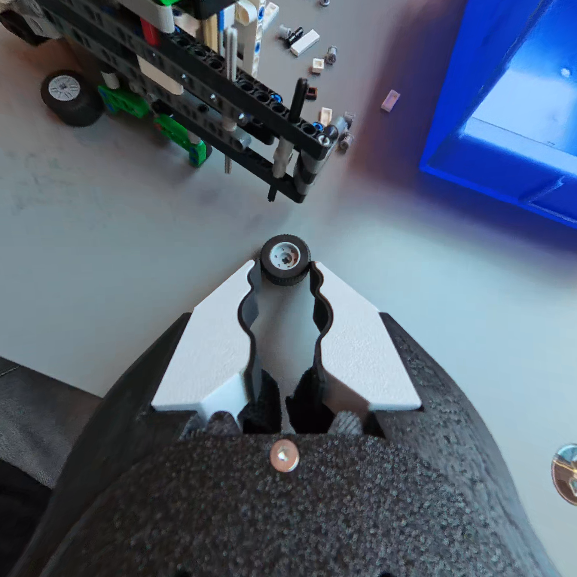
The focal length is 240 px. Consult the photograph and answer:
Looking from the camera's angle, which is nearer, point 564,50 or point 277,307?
point 277,307

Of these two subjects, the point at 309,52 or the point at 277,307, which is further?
the point at 309,52

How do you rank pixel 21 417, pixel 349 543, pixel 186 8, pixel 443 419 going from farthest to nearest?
pixel 21 417 > pixel 186 8 > pixel 443 419 > pixel 349 543

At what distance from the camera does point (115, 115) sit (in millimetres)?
166

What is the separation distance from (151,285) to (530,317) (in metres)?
0.254

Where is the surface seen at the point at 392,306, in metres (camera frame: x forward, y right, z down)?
(0.162, 0.070, 0.012)

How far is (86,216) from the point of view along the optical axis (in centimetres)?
15.4

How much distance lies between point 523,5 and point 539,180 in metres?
0.078

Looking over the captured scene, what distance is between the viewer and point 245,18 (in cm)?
13.6

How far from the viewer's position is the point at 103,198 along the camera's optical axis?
157mm

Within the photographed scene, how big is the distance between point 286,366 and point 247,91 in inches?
5.56

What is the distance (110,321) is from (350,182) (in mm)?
181

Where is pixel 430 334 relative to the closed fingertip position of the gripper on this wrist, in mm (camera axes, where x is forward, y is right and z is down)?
(8, 95, 46)

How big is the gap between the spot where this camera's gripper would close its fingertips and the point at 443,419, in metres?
0.111

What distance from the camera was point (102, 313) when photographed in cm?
14.6

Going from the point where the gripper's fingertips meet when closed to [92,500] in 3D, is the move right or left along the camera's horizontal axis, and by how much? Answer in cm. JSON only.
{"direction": "left", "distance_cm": 3.7}

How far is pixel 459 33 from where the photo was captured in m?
0.197

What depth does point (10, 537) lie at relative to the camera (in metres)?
0.198

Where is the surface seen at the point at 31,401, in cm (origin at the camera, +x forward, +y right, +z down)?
(25.3, -26.8, 11.7)

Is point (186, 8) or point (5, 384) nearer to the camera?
point (186, 8)

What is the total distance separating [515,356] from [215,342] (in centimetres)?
19.6

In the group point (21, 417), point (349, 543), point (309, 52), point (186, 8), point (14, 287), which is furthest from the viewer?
point (21, 417)

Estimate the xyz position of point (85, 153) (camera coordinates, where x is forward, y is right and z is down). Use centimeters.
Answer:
(16.0, -13.4, -8.9)

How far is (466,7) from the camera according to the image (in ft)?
0.667

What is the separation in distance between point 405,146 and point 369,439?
201 millimetres

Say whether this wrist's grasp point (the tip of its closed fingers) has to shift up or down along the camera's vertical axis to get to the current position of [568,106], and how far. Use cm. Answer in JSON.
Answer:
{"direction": "up", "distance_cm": 13.1}

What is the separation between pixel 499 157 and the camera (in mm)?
129
